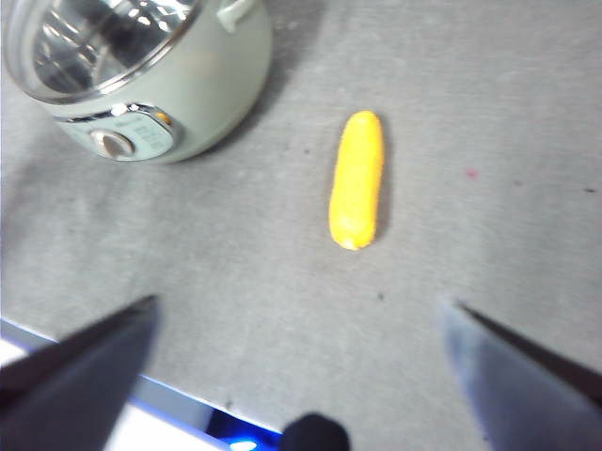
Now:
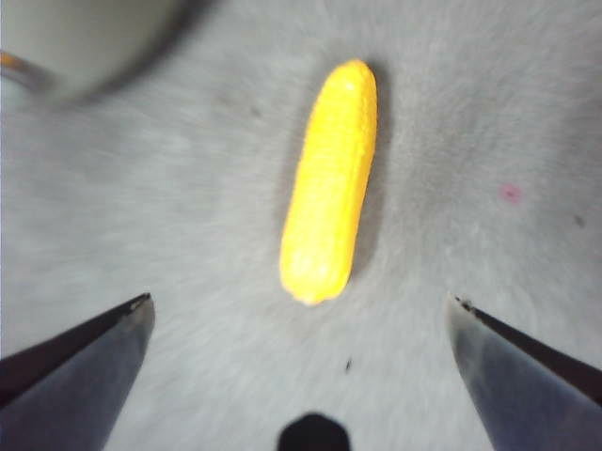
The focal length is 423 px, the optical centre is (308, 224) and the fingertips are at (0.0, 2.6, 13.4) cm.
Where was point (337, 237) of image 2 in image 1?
[365, 201]
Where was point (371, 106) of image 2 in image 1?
[377, 131]
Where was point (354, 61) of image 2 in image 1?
[364, 110]
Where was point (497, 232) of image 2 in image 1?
[465, 197]
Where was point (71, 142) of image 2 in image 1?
[189, 185]
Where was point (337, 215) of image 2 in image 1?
[362, 189]
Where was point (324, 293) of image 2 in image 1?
[359, 240]
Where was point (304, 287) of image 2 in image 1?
[345, 235]
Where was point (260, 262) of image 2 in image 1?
[316, 239]
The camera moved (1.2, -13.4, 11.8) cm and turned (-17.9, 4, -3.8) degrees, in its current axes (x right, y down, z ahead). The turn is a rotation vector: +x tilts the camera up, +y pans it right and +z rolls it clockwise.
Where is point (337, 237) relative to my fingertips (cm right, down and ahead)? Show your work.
Match in image 1: (365, 201)
Lens distortion: small
With the camera's turn undone = (365, 201) rotated by (17.9, -4, 3.8) degrees = (344, 65)
Shift in y = 65 - 237 = -172 px
Pixels from centre = 65 - 224 = -159 px
Depth = (focal length · move down - pixels from centre · move ahead) / shift = (423 · (-13.4) - (-159) · 11.8) / (-172) = (-5668.2 - (-1876.2)) / (-172) = -3792 / (-172) = 22.0 cm
Right of the camera = (x - centre x) · depth / focal length = (337 - 308) · 22.0 / 423 = 1.5 cm
Down from the camera = (y - centre y) · depth / focal length = (237 - 224) · 22.0 / 423 = 0.7 cm
Offset = (right, down, depth) - fingertips = (1.5, 0.7, 22.0) - (0.0, 2.6, 13.4) = (1.5, -1.9, 8.6) cm
Between the fingers? no
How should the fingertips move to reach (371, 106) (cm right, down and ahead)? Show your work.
Match in image 1: (377, 131)
Lens distortion: small
With the camera's turn undone = (377, 131) rotated by (17.9, -4, 3.8) degrees = (365, -17)
Shift in y = -17 - 106 = -123 px
Pixels from centre = -17 - 224 = -241 px
Depth = (focal length · move down - pixels from centre · move ahead) / shift = (423 · (-13.4) - (-241) · 11.8) / (-123) = (-5668.2 - (-2843.8)) / (-123) = -2824.4 / (-123) = 23.0 cm
Right of the camera = (x - centre x) · depth / focal length = (371 - 308) · 23.0 / 423 = 3.4 cm
Down from the camera = (y - centre y) · depth / focal length = (106 - 224) · 23.0 / 423 = -6.4 cm
Offset = (right, down, depth) - fingertips = (3.4, -6.4, 23.0) - (0.0, 2.6, 13.4) = (3.4, -9.0, 9.6) cm
Between the fingers? no
